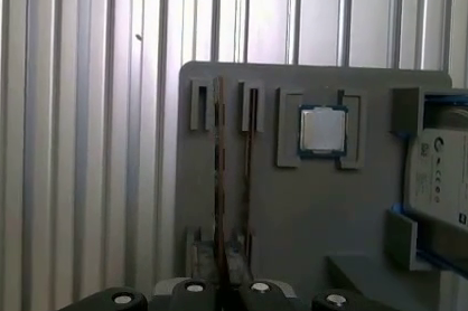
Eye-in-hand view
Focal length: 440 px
Operator: What distance separates the square processor @ <323, 123> from the camera (cm)? A rough figure will do. Number only.
Robot: 32
Operator: 2 centimeters wide hole, the square processor @ <323, 123> pass or not
Robot: no
